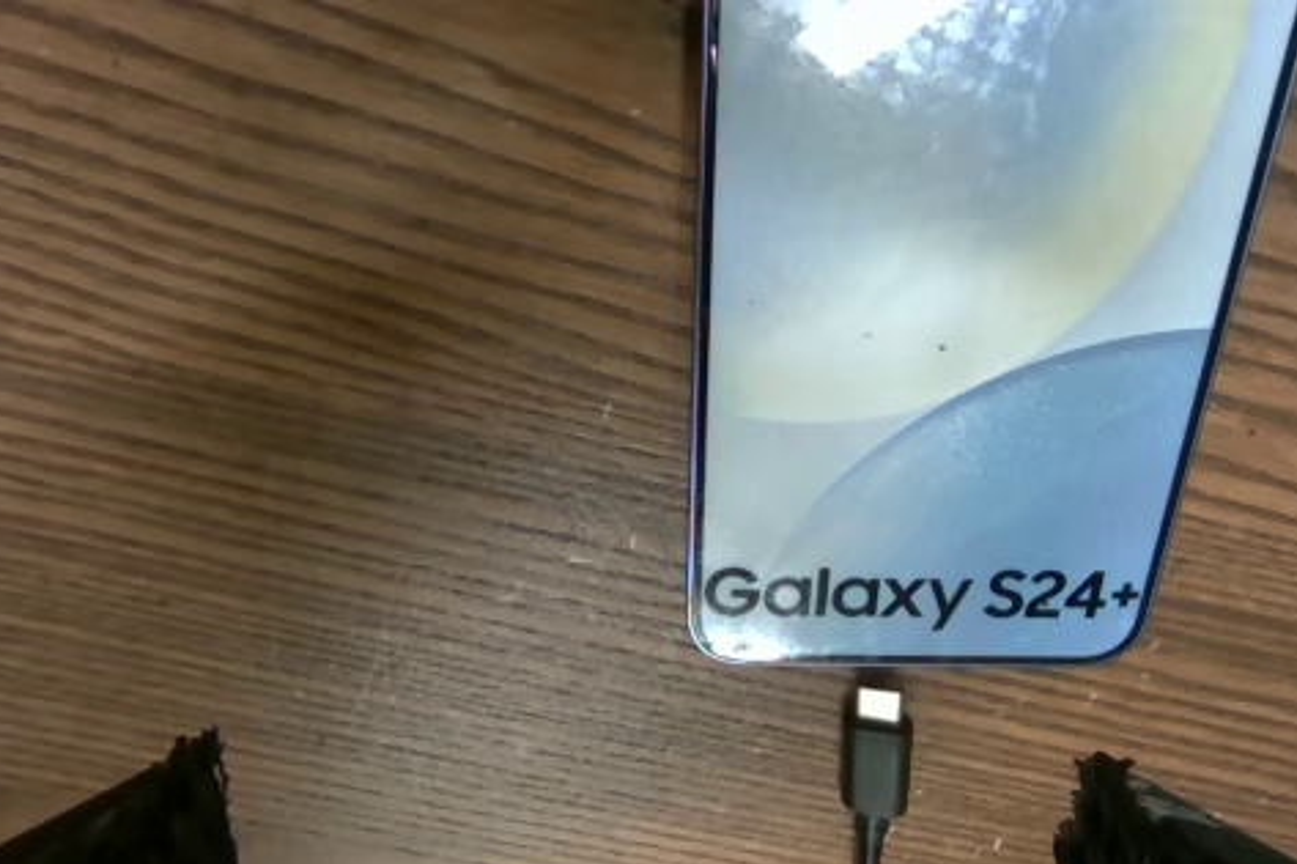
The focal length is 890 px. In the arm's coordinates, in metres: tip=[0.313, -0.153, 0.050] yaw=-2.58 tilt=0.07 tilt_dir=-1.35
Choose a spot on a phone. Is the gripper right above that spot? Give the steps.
Phone: at (983, 160)
Where the gripper would land: (647, 562)
Gap right in the image ~ 0.044 m
Gap up in the image ~ 0.064 m
Image right, in the arm's axes = (cos(yaw), sin(yaw)) = (cos(-2.58), sin(-2.58)) = (-0.846, -0.533)
Image up, in the arm's axes = (-sin(yaw), cos(yaw)) = (0.533, -0.846)
Move = gap right * image right + gap up * image up = 0.044 * (-0.846, -0.533) + 0.064 * (0.533, -0.846) = (-0.003, -0.078) m
Target = tip + move = (0.313, -0.153) + (-0.003, -0.078) = (0.310, -0.231) m
Distance to move = sqrt((-0.003)**2 + (-0.078)**2) = 0.078 m
Lined up (within 0.02 m)? 0.078 >= 0.02, so no
